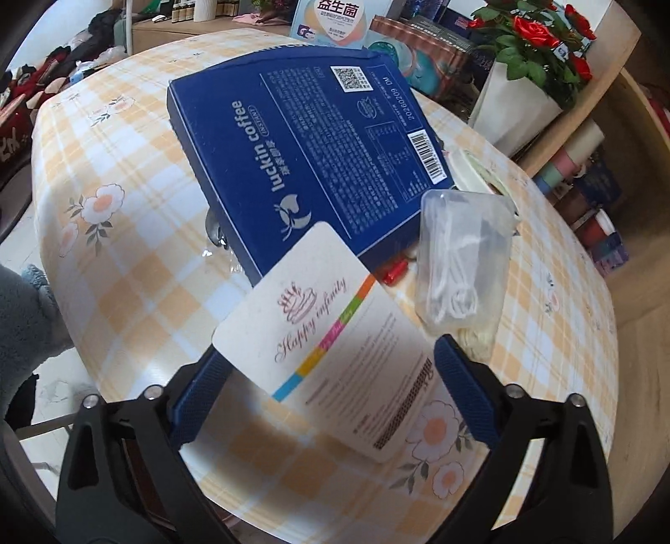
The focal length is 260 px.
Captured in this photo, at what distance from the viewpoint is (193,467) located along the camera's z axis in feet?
0.276

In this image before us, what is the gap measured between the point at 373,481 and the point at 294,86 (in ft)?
0.685

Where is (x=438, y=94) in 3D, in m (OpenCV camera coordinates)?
(0.212, -0.360, 0.414)

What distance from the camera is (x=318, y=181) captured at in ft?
0.361

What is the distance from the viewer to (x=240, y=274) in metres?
0.136

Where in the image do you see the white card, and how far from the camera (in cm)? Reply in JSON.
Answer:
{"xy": [331, 339], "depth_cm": 10.2}

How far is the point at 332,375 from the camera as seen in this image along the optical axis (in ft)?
0.327

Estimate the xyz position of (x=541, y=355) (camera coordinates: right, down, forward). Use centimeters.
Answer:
(19.6, 8.3, 17.7)

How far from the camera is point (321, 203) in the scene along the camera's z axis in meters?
0.110

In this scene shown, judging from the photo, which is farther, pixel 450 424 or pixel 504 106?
pixel 504 106

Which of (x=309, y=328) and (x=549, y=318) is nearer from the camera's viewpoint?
(x=309, y=328)

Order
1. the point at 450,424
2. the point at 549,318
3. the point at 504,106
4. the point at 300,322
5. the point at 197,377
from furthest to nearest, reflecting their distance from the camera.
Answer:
the point at 504,106 > the point at 549,318 > the point at 450,424 > the point at 300,322 > the point at 197,377

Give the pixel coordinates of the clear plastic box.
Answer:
(461, 260)

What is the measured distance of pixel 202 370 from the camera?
3.08 inches

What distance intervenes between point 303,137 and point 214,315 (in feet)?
0.322

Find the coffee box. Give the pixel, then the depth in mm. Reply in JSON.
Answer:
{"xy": [318, 155], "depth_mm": 111}

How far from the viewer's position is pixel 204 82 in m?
0.081

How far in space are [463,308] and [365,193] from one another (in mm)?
90

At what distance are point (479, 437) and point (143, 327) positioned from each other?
15.7 centimetres

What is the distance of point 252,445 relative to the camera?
0.318 feet
